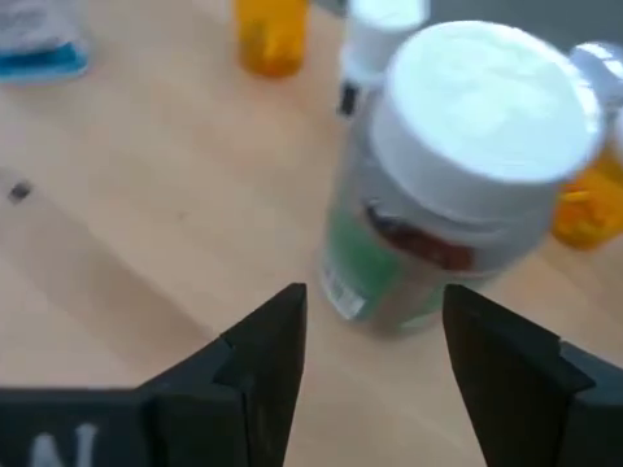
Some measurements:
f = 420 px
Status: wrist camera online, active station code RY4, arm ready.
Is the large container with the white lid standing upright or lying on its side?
It is standing upright.
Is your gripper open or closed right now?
My gripper is open.
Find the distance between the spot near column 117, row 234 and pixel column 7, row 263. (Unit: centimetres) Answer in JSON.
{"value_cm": 4.7}
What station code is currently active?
RY4
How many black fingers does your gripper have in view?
Two fingers
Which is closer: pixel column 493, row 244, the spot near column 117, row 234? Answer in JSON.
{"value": "pixel column 493, row 244"}
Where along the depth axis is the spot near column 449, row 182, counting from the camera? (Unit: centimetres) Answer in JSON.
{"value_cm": 8.4}
